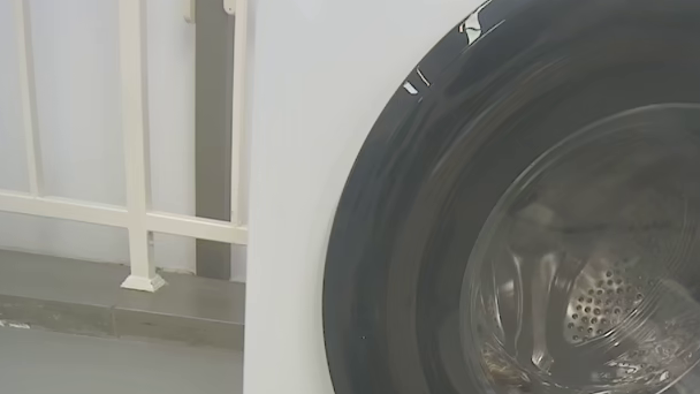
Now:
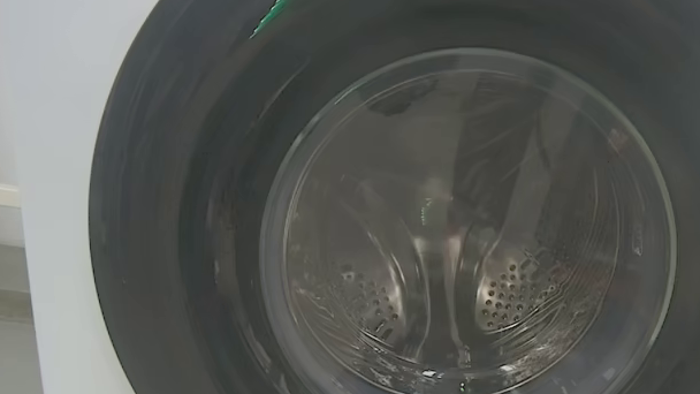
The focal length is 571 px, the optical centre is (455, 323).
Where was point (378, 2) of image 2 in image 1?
[610, 64]
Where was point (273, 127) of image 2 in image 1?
[494, 174]
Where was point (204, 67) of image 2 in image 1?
[451, 122]
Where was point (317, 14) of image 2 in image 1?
[555, 75]
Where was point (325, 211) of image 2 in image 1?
[514, 246]
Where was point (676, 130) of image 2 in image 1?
out of view
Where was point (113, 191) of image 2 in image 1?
[352, 234]
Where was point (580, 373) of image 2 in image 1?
out of view
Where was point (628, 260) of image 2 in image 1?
out of view
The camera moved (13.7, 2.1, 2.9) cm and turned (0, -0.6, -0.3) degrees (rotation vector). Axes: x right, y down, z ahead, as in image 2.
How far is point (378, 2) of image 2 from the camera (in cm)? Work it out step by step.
In image 1: (610, 64)
Lens distortion: small
Without the rotation = (610, 64) rotated by (0, 0.6, 0.3) degrees = (618, 64)
Parallax in x = 618 − 378 = 240 px
Pixels from centre = 618 − 455 = 163 px
Depth = (focal length × move right − pixels from centre × move ahead) ÷ parallax = (571 × 13.7 − 163 × 2.9) ÷ 240 = (7822.7 − 472.7) ÷ 240 = 7350 ÷ 240 = 30.6 cm
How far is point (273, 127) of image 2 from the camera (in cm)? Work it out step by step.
In image 1: (494, 174)
Lens distortion: small
Without the rotation = (494, 174) rotated by (0, 0.6, 0.3) degrees = (501, 174)
Parallax in x = 501 − 273 = 228 px
Pixels from centre = 501 − 455 = 46 px
Depth = (focal length × move right − pixels from centre × move ahead) ÷ parallax = (571 × 13.7 − 46 × 2.9) ÷ 228 = (7822.7 − 133.4) ÷ 228 = 7689.3 ÷ 228 = 33.7 cm
